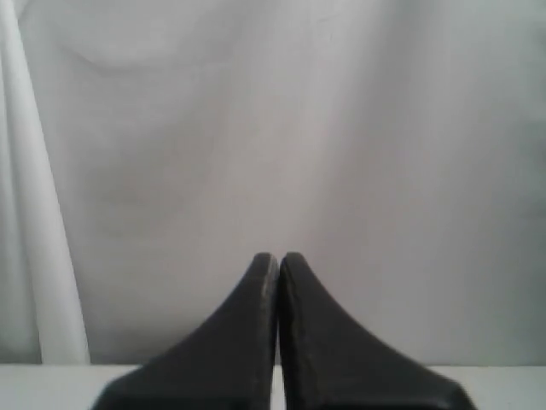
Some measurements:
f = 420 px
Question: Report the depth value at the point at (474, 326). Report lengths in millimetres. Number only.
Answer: 631

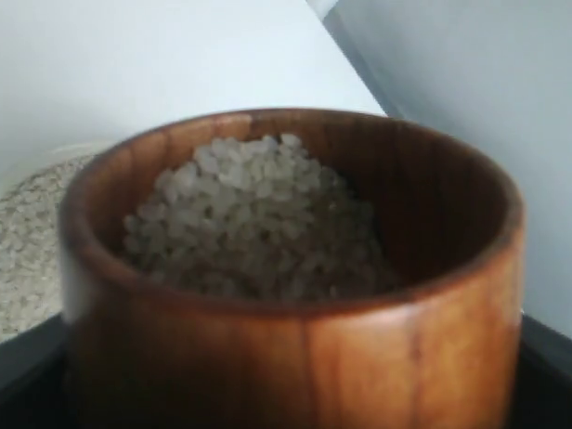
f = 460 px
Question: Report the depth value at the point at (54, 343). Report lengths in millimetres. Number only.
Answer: 79

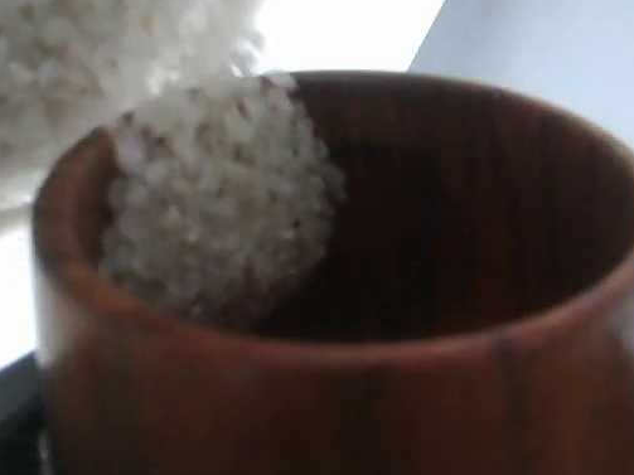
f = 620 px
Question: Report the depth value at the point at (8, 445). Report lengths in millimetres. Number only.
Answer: 75

